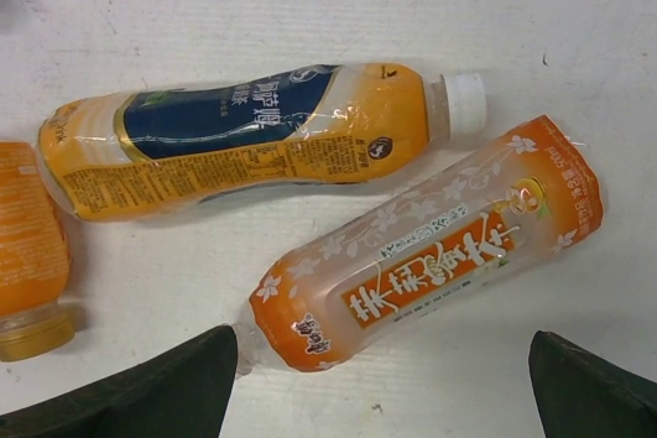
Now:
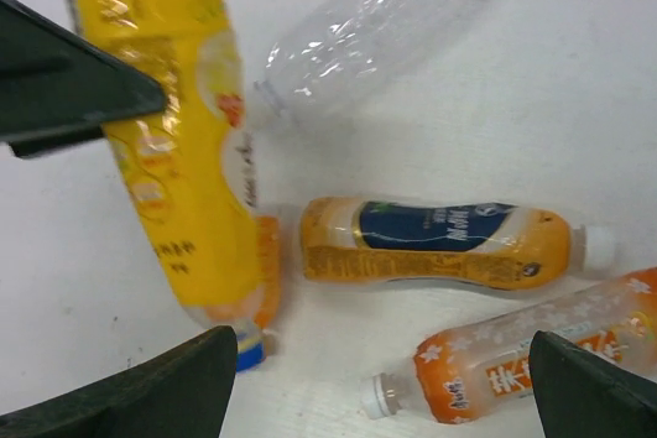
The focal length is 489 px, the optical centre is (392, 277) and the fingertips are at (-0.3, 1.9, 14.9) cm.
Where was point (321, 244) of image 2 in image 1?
[80, 167]
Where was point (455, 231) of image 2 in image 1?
[265, 113]
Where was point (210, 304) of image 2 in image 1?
out of view
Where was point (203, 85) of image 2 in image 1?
out of view
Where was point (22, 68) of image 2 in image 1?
out of view
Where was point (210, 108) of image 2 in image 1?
out of view
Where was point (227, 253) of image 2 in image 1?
out of view
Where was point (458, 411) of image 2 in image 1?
[319, 355]
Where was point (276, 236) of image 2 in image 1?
[31, 169]
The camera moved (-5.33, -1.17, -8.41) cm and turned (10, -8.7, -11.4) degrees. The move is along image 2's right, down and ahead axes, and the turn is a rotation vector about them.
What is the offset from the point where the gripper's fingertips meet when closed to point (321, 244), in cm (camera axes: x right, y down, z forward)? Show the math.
Match in image 1: (80, 167)
Lens distortion: small
With the camera's turn undone = (80, 167) rotated by (-10, 8.7, 11.4) degrees = (200, 213)
Shift in x = 200 − 321 = -121 px
Pixels from centre = 200 − 392 = -192 px
Depth = (focal length × move right − pixels from centre × move ahead) ÷ shift = (489 × (-5.33) − (-192) × (-8.41)) ÷ (-121) = (-2606.37 − 1614.72) ÷ (-121) = -4221.09 ÷ (-121) = 34.9 cm
Right of the camera = (x − centre x) × depth ÷ focal length = (321 − 392) × 34.9 ÷ 489 = -5.1 cm
Down from the camera = (y − centre y) × depth ÷ focal length = (244 − 277) × 34.9 ÷ 489 = -2.4 cm
From the fingertips = (right, down, depth) − fingertips = (-5.1, -2.4, 34.9) − (-0.3, 1.9, 14.9) = (-4.8, -4.3, 20.0) cm
Between the fingers? no
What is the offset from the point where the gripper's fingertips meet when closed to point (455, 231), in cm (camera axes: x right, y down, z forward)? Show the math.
Match in image 1: (265, 113)
Lens distortion: small
With the camera's turn undone = (265, 113) rotated by (-10, 8.7, 11.4) degrees = (369, 193)
Shift in x = 369 − 455 = -86 px
Pixels from centre = 369 − 392 = -23 px
Depth = (focal length × move right − pixels from centre × move ahead) ÷ shift = (489 × (-5.33) − (-23) × (-8.41)) ÷ (-86) = (-2606.37 − 193.43) ÷ (-86) = -2799.8 ÷ (-86) = 32.6 cm
Right of the camera = (x − centre x) × depth ÷ focal length = (455 − 392) × 32.6 ÷ 489 = 4.2 cm
Down from the camera = (y − centre y) × depth ÷ focal length = (231 − 277) × 32.6 ÷ 489 = -3.1 cm
From the fingertips = (right, down, depth) − fingertips = (4.2, -3.1, 32.6) − (-0.3, 1.9, 14.9) = (4.5, -5.0, 17.7) cm
Between the fingers? no
